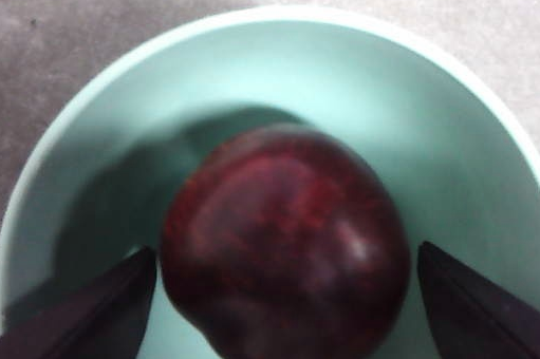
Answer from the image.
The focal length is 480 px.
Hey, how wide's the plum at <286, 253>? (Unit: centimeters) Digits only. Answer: 5.3
